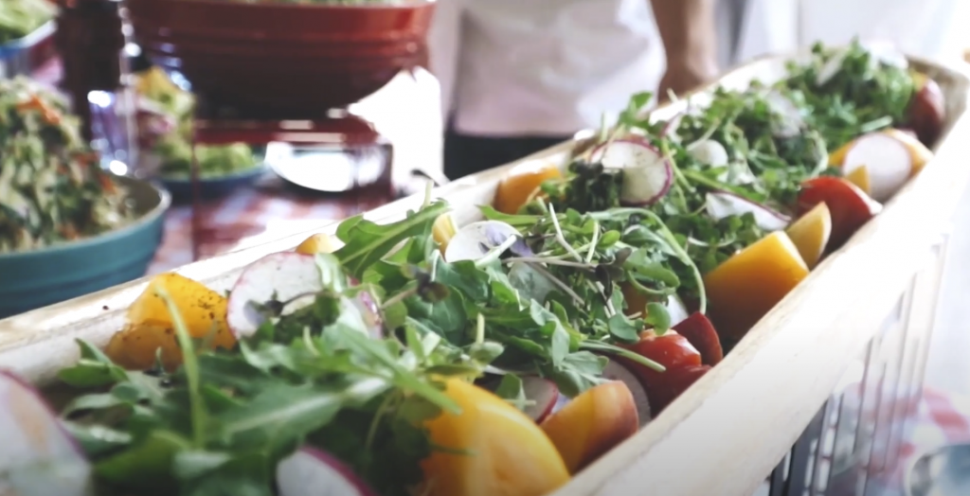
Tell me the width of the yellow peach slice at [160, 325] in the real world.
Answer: 4.1 cm
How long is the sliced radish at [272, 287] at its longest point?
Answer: 4.9 cm
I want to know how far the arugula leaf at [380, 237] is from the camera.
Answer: 67.5 cm
